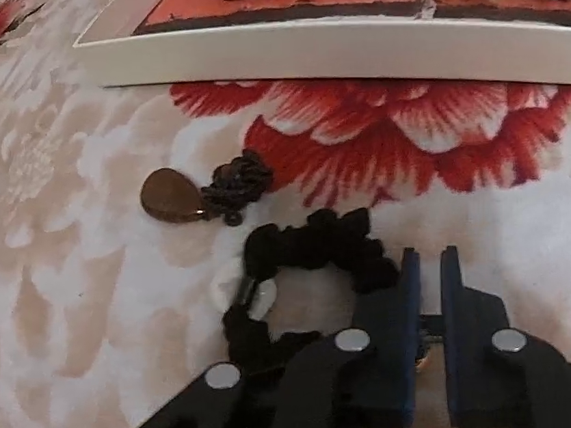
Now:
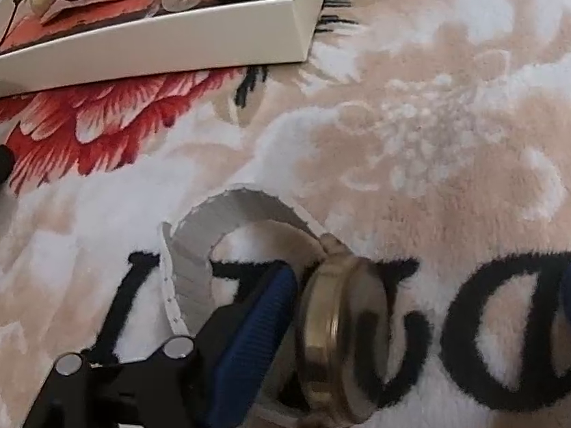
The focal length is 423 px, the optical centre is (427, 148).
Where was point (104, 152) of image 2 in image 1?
[481, 166]
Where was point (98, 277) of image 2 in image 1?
[560, 308]
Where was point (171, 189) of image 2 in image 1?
out of view
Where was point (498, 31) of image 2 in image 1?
out of view
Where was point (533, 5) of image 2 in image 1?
out of view
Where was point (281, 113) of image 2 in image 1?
out of view
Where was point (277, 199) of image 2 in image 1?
out of view
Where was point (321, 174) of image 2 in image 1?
out of view
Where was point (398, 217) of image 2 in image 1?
out of view
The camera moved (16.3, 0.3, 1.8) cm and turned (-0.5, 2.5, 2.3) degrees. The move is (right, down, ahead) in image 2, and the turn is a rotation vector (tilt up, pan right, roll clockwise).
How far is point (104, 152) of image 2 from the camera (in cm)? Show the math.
Match in image 1: (481, 166)
Lens distortion: too large to triangulate
Estimated depth ≈ 15.3 cm
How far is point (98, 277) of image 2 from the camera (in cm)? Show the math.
Match in image 1: (560, 308)
Lens distortion: too large to triangulate
Estimated depth ≈ 11.6 cm
